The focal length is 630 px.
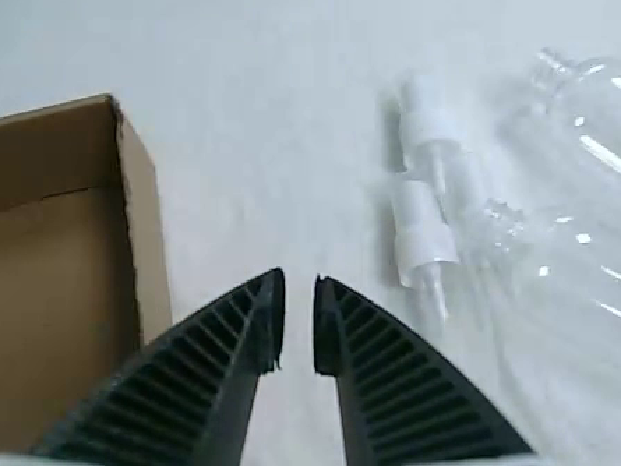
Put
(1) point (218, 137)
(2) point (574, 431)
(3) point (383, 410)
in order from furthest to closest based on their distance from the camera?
(1) point (218, 137)
(2) point (574, 431)
(3) point (383, 410)

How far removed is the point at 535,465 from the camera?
3.08 inches

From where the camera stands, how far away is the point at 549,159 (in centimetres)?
26.7

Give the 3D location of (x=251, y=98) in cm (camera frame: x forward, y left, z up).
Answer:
(29.7, 2.8, 6.4)

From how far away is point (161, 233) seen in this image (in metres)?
0.261

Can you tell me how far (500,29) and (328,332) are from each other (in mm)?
230

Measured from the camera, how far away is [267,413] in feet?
0.758

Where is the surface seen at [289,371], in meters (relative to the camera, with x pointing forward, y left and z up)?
(0.237, 0.008, -0.051)

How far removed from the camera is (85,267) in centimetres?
26.9

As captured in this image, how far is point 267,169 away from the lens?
279 millimetres

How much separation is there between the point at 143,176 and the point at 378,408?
17.6 centimetres

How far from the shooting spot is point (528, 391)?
0.227 m

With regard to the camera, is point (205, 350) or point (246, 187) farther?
point (246, 187)

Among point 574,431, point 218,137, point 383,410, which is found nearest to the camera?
point 383,410

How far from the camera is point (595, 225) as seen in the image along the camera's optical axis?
25.2 cm

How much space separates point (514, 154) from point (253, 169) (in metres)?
0.115

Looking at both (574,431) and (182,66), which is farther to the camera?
(182,66)

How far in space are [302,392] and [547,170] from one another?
0.452 feet

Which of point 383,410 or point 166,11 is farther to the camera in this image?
point 166,11

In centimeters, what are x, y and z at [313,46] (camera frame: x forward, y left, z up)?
(30.8, -0.1, 9.2)

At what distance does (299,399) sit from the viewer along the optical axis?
0.761 ft

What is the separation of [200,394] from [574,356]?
175 mm

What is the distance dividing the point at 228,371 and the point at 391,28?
0.244m
